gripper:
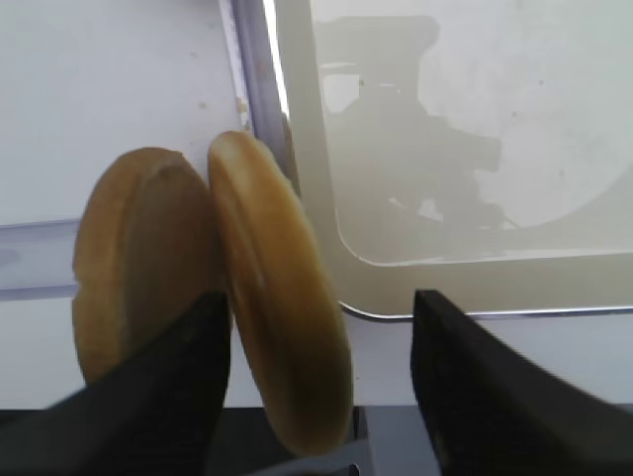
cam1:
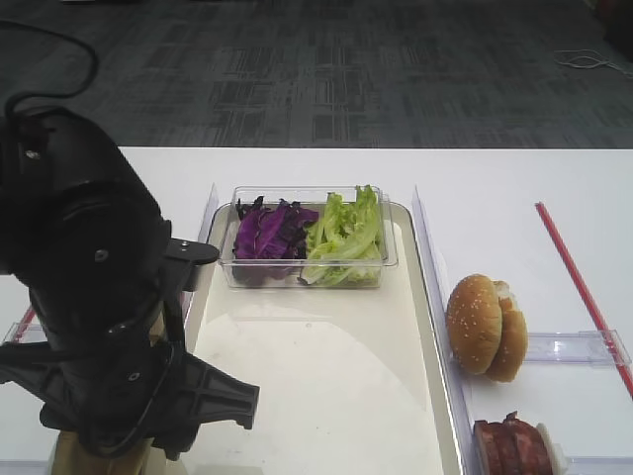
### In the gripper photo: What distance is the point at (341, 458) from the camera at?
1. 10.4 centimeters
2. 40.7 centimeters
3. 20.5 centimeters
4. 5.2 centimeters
2

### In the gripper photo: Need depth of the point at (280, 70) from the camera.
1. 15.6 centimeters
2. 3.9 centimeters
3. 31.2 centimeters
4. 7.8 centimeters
1

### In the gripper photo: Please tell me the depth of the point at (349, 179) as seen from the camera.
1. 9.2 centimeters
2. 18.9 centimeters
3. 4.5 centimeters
2

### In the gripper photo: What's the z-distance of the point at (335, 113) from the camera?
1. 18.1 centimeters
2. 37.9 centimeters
1

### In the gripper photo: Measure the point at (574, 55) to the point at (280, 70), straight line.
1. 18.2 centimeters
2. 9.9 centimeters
2

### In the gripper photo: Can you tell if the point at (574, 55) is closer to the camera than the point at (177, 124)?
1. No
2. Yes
2

